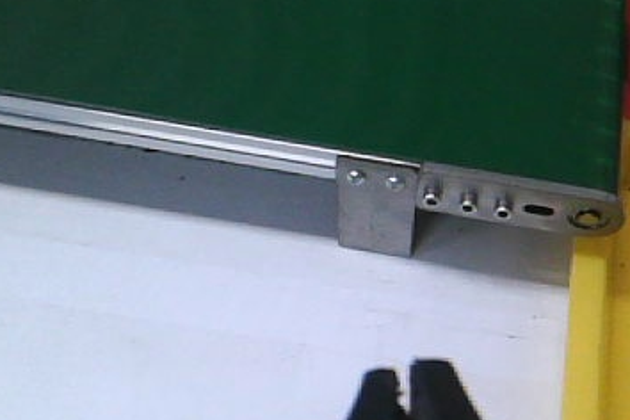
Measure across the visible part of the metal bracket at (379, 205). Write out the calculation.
Real size ≈ 3.2 cm
Edges: (338, 202), (413, 209)
Size in the image = √((413 − 338)² + (209 − 202)²) = 75 px
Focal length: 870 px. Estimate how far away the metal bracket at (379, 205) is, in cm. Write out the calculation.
Distance from the camera = focal length × real size ÷ size in the image = 870 × 3.2 ÷ 75 = 37.1 cm
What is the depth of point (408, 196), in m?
0.354
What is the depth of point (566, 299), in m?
0.390
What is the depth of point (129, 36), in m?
0.370
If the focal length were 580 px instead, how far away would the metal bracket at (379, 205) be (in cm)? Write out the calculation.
Distance from the camera = focal length × real size ÷ size in the image = 580 × 3.2 ÷ 75 = 24.7 cm
